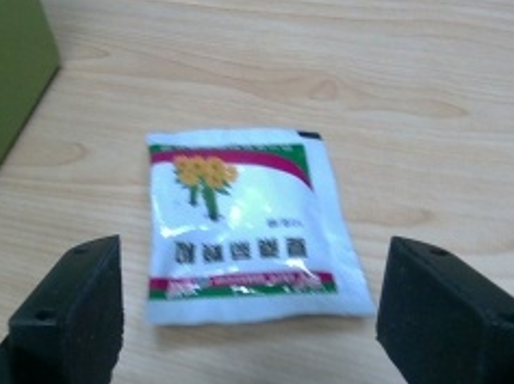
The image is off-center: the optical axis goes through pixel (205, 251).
Could you estimate the x, y, z coordinates of the white sachet relative to the camera? I'd like them in inches, and the axes are x right, y up, z forward.
(0.5, 0.4, 6.3)

